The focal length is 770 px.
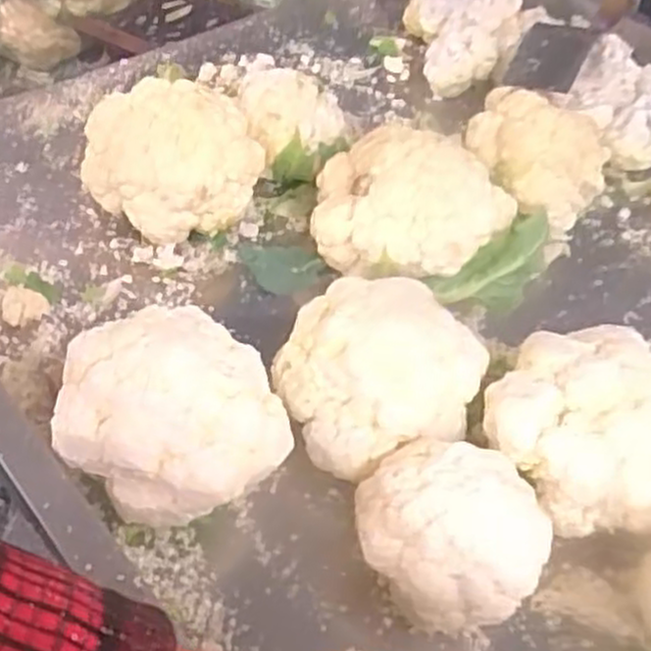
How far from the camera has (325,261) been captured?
0.76m

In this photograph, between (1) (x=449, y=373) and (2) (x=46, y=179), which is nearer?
(1) (x=449, y=373)

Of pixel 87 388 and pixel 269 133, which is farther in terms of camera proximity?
pixel 269 133

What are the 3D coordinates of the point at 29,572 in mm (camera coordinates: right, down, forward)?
(-143, 118, 367)

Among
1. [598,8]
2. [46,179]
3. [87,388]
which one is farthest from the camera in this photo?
[598,8]

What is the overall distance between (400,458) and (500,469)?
6.6 cm

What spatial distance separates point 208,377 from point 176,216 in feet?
0.85

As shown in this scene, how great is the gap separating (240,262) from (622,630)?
420 millimetres

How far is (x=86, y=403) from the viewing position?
0.51m

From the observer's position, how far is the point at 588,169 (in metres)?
0.82

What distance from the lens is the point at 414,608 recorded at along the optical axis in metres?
0.56

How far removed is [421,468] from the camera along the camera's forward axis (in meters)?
0.56

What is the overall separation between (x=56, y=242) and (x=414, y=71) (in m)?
0.56

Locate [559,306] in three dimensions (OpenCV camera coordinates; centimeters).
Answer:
(22.1, -2.5, 82.2)

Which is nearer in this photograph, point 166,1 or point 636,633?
point 636,633

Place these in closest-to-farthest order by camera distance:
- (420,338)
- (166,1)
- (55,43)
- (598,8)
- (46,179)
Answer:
1. (420,338)
2. (46,179)
3. (598,8)
4. (166,1)
5. (55,43)

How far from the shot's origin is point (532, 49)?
1048 millimetres

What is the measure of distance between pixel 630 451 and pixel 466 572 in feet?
0.49

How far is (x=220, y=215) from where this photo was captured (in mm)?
747

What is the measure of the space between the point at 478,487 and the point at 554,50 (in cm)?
69.8

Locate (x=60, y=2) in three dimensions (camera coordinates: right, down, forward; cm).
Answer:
(-51.2, -63.1, 138.1)

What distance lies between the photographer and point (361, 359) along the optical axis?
598mm

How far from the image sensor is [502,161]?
2.695ft
